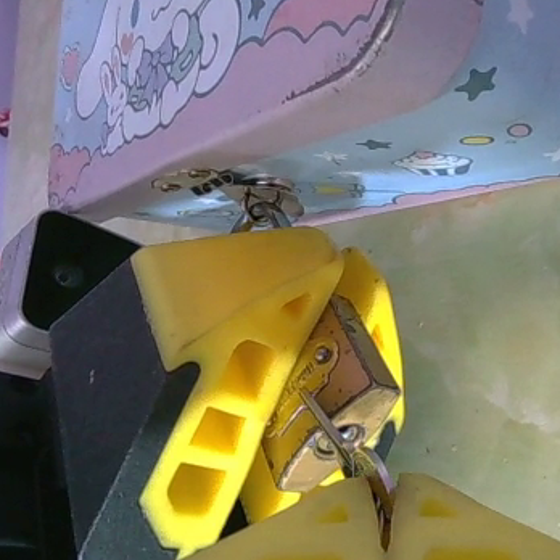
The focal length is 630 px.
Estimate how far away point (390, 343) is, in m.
0.135
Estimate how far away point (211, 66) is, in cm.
12.3
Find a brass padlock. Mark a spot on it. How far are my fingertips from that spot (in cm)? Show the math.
Where the fingertips would meet: at (383, 512), depth ≈ 9.3 cm
Brass padlock: at (340, 369), depth ≈ 11.3 cm
Forward = object depth - fingertip depth = 11.3 - 9.3 = 2.0 cm
Right of the fingertips ≈ -0.7 cm
Down from the fingertips ≈ -1.8 cm
Total distance = √(forward² + right² + down²) = √(2.0² + (-0.7)² + (-1.8)²) = 2.8 cm
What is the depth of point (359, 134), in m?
0.115
